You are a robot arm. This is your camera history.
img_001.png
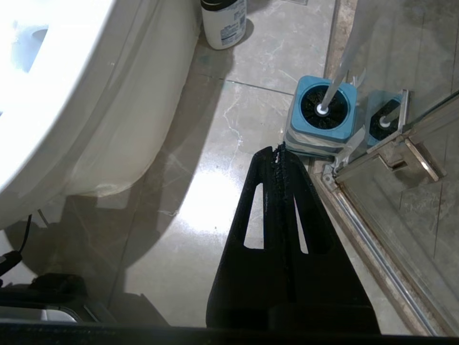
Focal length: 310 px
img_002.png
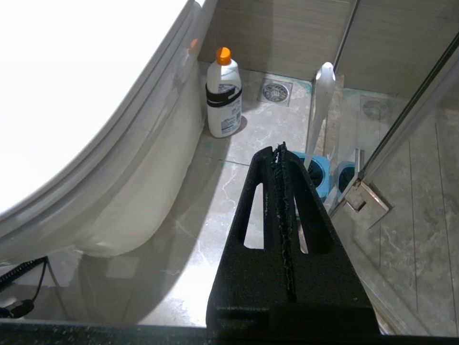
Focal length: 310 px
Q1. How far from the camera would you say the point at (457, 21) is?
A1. 0.260 m

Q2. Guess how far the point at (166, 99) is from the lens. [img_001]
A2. 0.616 m

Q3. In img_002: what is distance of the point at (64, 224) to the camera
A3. 0.384 m

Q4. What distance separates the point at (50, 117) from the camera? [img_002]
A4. 0.360 m

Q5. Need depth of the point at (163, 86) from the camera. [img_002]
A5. 0.451 m

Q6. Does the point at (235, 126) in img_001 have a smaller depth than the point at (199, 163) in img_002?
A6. yes

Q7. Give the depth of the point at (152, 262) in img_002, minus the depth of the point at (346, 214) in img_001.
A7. 0.115 m

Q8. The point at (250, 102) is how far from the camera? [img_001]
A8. 0.670 m

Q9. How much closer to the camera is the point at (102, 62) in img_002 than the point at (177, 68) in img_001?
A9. 0.233 m

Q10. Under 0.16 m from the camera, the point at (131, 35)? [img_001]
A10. no

